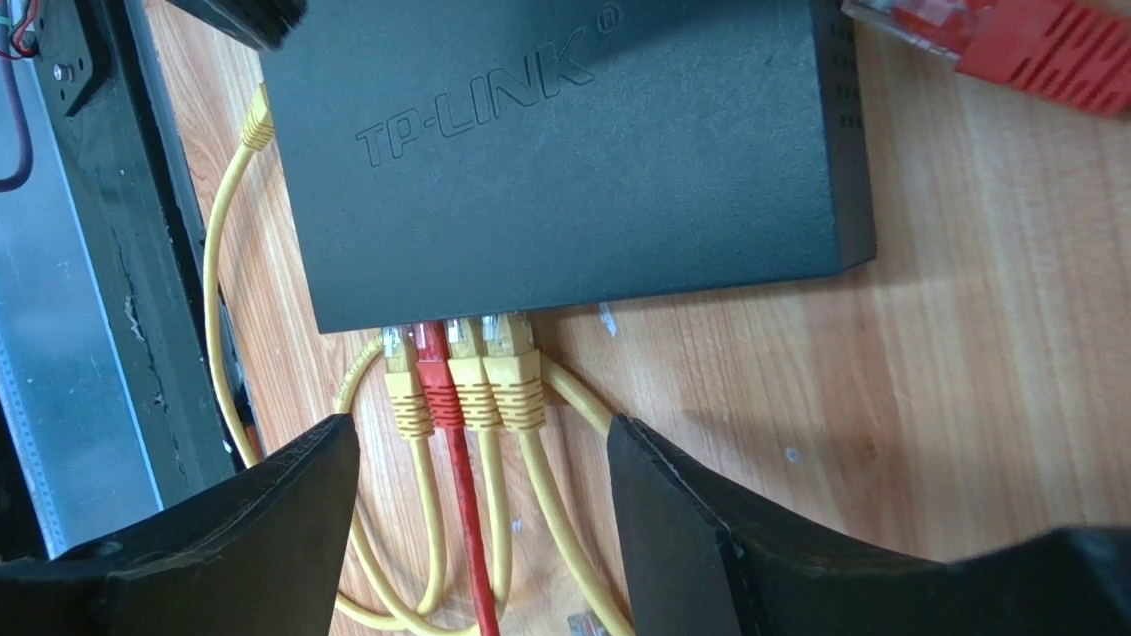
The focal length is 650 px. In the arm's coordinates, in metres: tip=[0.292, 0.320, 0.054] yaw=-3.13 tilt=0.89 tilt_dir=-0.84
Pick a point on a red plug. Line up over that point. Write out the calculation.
Red plug: pixel (431, 338)
Spot straight below the gripper: (566, 393)
Offset right in the picture ≈ -0.039 m
Offset up in the picture ≈ 0.012 m
Picture right, in the arm's axes = (cos(yaw), sin(yaw)) = (cos(-3.13), sin(-3.13)) = (-1.000, -0.012)
Picture up, in the arm's axes = (-sin(yaw), cos(yaw)) = (0.012, -1.000)
Move = offset right × picture right + offset up × picture up = -0.039 × (-1.000, -0.012) + 0.012 × (0.012, -1.000) = (0.039, -0.012) m
New position = tip + move = (0.292, 0.320) + (0.039, -0.012) = (0.331, 0.308) m
Distance to move = √(0.039² + (-0.012)²) = 0.041 m
Lined up already (within 0.02 m)? 0.041 ≥ 0.02, so no
